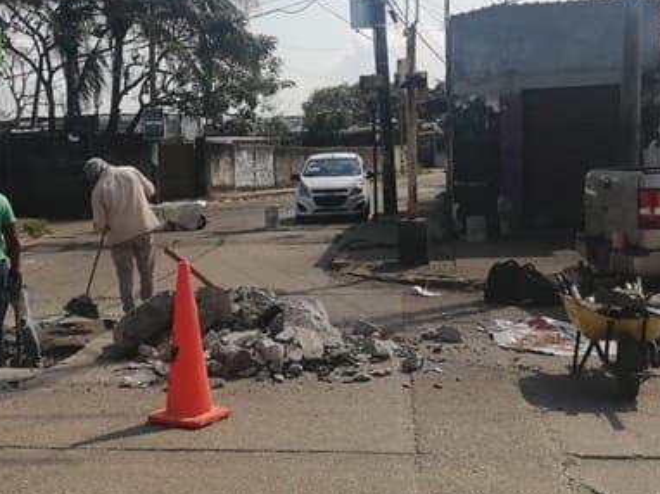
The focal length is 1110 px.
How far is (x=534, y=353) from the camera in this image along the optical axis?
8989 mm

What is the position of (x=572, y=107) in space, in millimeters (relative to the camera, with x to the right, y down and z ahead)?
(3879, -2243, 18388)

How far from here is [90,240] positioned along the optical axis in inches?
851

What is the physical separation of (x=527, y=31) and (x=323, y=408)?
12.4 meters

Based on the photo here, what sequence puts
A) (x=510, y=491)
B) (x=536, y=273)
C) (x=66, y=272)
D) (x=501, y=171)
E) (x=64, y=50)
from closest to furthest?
(x=510, y=491), (x=536, y=273), (x=66, y=272), (x=501, y=171), (x=64, y=50)

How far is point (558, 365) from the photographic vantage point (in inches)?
336

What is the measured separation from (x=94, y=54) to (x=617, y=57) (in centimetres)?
2029

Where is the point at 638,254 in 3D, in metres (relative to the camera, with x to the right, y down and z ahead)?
(2.67, 0.07, 10.04)

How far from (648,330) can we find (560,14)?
11.8m

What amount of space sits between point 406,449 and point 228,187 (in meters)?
33.9

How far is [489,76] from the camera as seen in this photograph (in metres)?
18.7

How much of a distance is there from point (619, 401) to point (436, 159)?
208 feet

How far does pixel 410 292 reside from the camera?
12.7 m

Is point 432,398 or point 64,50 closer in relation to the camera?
point 432,398

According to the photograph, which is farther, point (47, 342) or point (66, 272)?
point (66, 272)

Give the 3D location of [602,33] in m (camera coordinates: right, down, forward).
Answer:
(4.28, -3.38, 18.13)

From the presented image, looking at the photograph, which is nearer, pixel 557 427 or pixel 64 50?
pixel 557 427

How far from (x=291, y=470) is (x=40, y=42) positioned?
29754 millimetres

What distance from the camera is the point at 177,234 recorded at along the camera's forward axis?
74.6ft

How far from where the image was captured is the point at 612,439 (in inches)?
255

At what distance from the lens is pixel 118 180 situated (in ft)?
32.9

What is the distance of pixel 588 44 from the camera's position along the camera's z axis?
715 inches

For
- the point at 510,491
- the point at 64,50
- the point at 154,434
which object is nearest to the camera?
the point at 510,491
